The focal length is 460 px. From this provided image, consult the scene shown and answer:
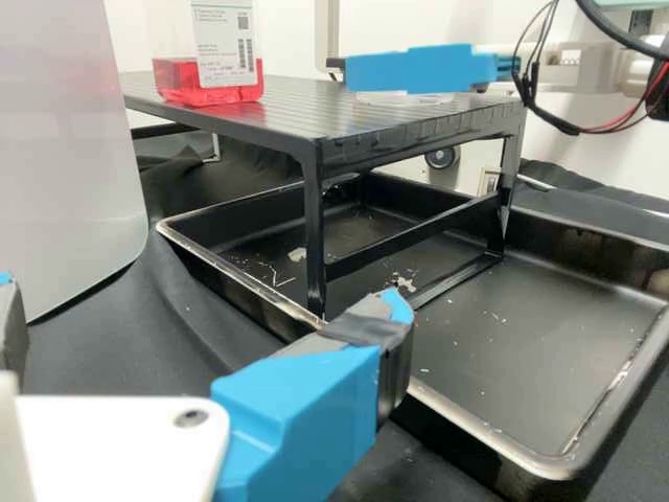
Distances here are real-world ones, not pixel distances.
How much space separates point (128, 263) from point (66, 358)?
12.5 centimetres

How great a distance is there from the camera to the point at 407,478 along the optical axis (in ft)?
0.763

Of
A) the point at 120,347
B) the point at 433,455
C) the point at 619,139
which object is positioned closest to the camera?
the point at 433,455

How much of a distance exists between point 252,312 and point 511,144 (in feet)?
0.860

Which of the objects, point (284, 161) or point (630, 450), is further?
point (284, 161)

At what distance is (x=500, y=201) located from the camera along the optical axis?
432 millimetres

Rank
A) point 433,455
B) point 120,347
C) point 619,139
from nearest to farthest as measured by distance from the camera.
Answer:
point 433,455 → point 120,347 → point 619,139

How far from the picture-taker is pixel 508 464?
0.202 m

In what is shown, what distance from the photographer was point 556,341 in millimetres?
336

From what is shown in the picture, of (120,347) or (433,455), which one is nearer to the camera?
(433,455)

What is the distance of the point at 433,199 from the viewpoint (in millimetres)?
516

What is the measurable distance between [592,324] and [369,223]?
0.827ft

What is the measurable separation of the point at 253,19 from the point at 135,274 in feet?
0.776

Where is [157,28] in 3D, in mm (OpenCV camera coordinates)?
(-138, -177, 375)

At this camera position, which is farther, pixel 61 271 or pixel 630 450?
pixel 61 271

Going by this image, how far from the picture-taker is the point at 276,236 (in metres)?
0.501

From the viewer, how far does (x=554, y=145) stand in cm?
70.4

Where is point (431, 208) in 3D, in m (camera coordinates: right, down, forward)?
(0.110, -0.049, 0.520)

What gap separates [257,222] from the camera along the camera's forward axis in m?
0.499

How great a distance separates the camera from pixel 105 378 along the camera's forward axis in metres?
0.308

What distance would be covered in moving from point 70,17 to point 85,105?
0.197ft

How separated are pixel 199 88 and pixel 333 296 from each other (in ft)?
0.647

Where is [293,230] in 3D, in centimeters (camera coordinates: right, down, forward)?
(-4.3, -2.5, 51.5)
